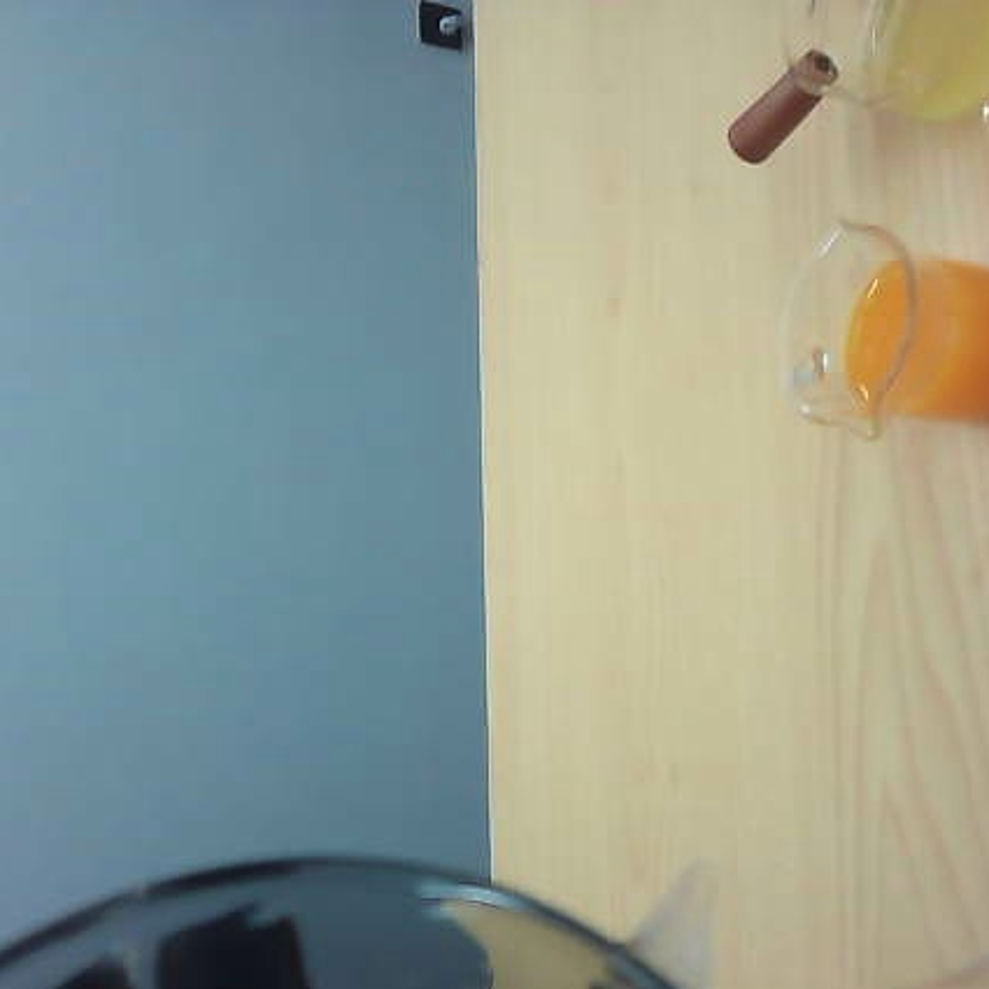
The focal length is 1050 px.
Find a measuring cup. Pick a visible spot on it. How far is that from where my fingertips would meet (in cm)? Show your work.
Where the fingertips would meet: at (356, 984), depth ≈ 9.5 cm
Measuring cup: at (892, 331), depth ≈ 33.1 cm
Forward = object depth - fingertip depth = 33.1 - 9.5 = 23.6 cm
Right of the fingertips ≈ 14.4 cm
Down from the fingertips ≈ -11.0 cm
Total distance = √(forward² + right² + down²) = √(23.6² + 14.4² + (-11.0)²) = 29.8 cm
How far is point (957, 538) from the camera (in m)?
0.36
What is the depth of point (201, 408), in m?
1.49
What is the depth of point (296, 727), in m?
1.48
